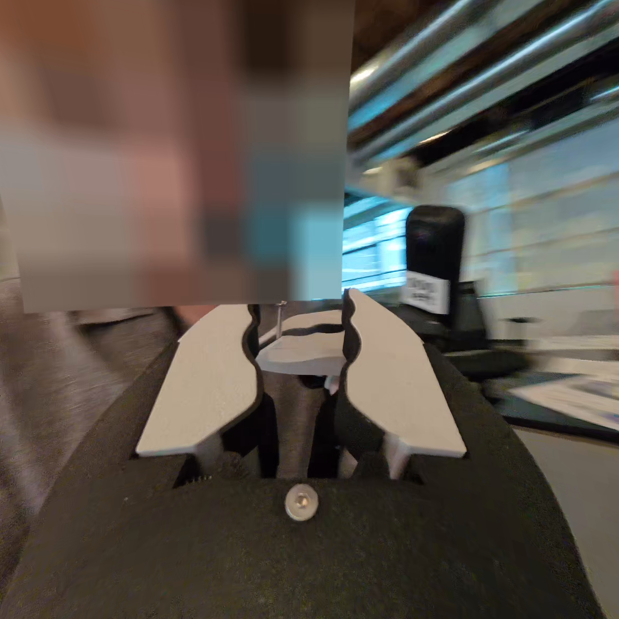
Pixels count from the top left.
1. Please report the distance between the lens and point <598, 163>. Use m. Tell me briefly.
The distance between the lens and point <598, 163> is 3.646 metres.
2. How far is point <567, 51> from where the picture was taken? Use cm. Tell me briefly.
In camera coordinates, point <567, 51> has a depth of 230.6 centimetres.
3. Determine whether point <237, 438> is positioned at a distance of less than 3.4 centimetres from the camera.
Nope.
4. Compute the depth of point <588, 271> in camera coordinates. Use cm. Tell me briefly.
Along the camera's viewing axis, point <588, 271> is 379.5 centimetres out.
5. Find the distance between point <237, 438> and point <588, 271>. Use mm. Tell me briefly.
The straight-line distance between point <237, 438> and point <588, 271> is 5259 millimetres.
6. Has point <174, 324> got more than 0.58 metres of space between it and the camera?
Nope.
